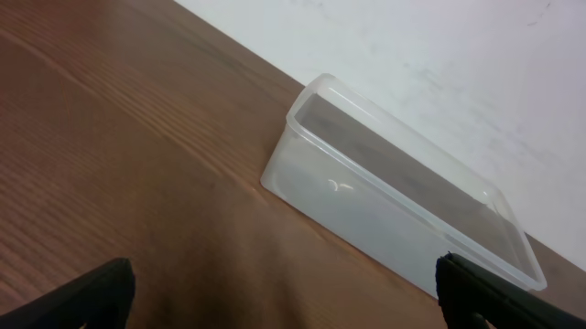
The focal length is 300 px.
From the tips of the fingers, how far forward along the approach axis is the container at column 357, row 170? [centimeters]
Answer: approximately 17.7 cm
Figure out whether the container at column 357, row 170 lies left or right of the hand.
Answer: right
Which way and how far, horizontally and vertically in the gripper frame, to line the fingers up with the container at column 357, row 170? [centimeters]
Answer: right by 5.8 cm and down by 5.4 cm
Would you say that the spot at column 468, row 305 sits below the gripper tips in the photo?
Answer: yes
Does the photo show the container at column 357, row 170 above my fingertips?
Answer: yes
